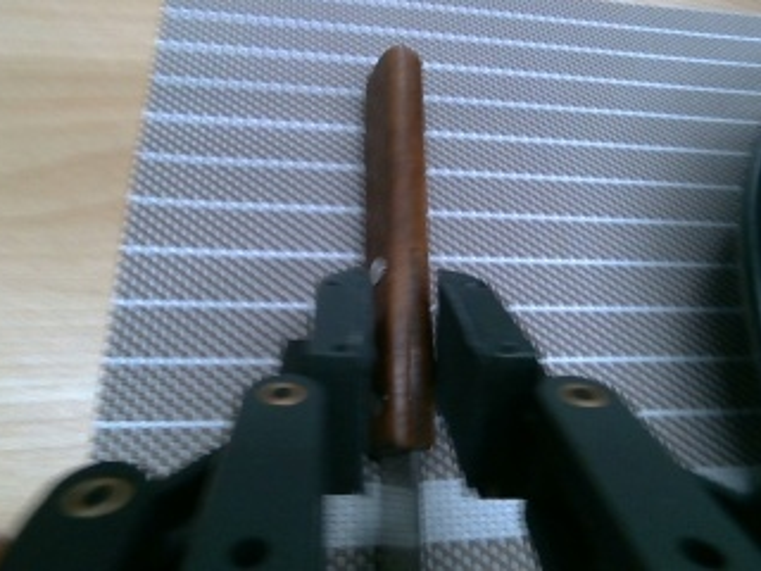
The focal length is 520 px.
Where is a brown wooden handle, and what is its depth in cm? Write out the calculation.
Pixel: (393, 105)
Endpoints: (367, 250), (426, 248)
Size in the image = sqrt((426 - 367)^2 + (250 - 248)^2) = 59 px
Actual size ≈ 1.2 cm
Depth = focal length * actual size / size in the image = 520 * 1.2 / 59 = 10.6 cm
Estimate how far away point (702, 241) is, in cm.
13.9
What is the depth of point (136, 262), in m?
0.115
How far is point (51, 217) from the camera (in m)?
0.118
